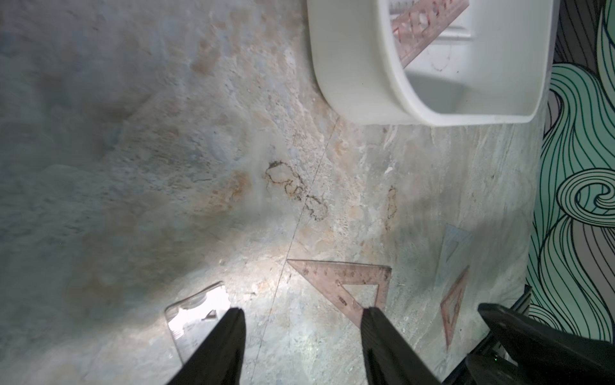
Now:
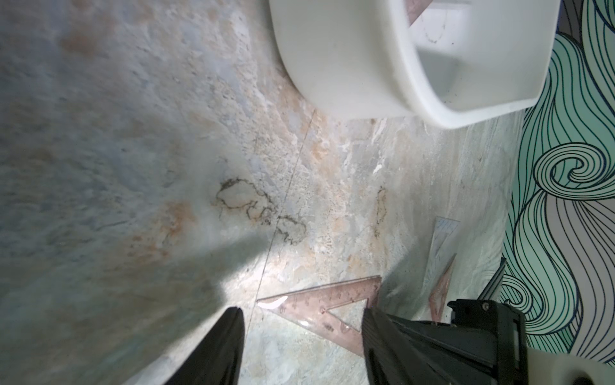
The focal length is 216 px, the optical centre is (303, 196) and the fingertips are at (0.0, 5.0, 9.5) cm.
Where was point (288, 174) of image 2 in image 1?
[316, 163]
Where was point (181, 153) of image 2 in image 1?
[247, 139]
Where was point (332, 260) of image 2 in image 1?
[347, 241]
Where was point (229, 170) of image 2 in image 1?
[275, 154]
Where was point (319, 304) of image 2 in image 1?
[335, 277]
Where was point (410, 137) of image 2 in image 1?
[419, 147]
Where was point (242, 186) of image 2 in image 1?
[283, 167]
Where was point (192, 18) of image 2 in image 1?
[261, 53]
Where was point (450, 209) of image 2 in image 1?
[461, 219]
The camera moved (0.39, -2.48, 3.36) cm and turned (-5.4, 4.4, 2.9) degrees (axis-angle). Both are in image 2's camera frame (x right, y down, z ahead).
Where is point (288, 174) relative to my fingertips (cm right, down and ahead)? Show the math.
In image 1: (316, 163)
Lens distortion: small
With the camera's turn undone = (316, 163) rotated by (5.4, -4.4, -2.9) degrees = (297, 142)
Shift in y = 142 - 174 = -32 px
Pixels from centre = 142 - 196 = -54 px
Depth = (focal length * move down - pixels from centre * move ahead) / shift = (216 * (-2.48) - (-54) * 3.36) / (-32) = (-535.68 - (-181.44)) / (-32) = -354.24 / (-32) = 11.1 cm
Right of the camera = (x - centre x) * depth / focal length = (288 - 303) * 11.1 / 216 = -0.8 cm
Down from the camera = (y - centre y) * depth / focal length = (174 - 196) * 11.1 / 216 = -1.1 cm
From the fingertips = (right, down, depth) - fingertips = (-0.8, -1.1, 11.1) - (0.0, 5.0, 9.5) = (-0.8, -6.1, 1.6) cm
Between the fingers? no
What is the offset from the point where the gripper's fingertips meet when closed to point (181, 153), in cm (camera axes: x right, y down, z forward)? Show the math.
In image 1: (247, 139)
Lens distortion: small
With the camera's turn undone = (247, 139) rotated by (5.4, -4.4, -2.9) degrees = (223, 118)
Shift in x = 223 - 181 = 42 px
Pixels from centre = 223 - 303 = -80 px
Depth = (focal length * move right - pixels from centre * move ahead) / shift = (216 * 0.39 - (-80) * 3.36) / 42 = (84.24 - (-268.8)) / 42 = 353.04 / 42 = 8.4 cm
Right of the camera ~ -4.7 cm
Down from the camera ~ -1.5 cm
From the fingertips = (right, down, depth) - fingertips = (-4.7, -1.5, 8.4) - (0.0, 5.0, 9.5) = (-4.7, -6.5, -1.1) cm
Between the fingers? no
